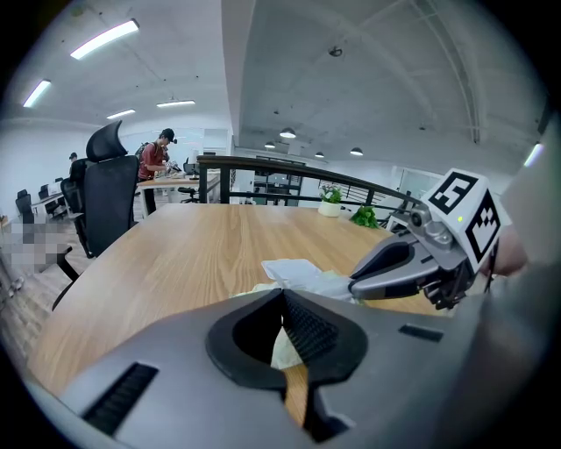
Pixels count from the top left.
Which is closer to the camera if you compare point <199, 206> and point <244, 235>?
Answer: Point <244, 235>
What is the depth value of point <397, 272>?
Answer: 4.5 in
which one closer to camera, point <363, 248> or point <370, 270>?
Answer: Point <370, 270>
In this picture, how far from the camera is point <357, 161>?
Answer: 211.5 in
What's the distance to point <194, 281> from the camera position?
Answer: 8.4 in
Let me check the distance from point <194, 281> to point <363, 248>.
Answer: 19.7 in
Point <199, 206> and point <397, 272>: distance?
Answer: 29.2 in
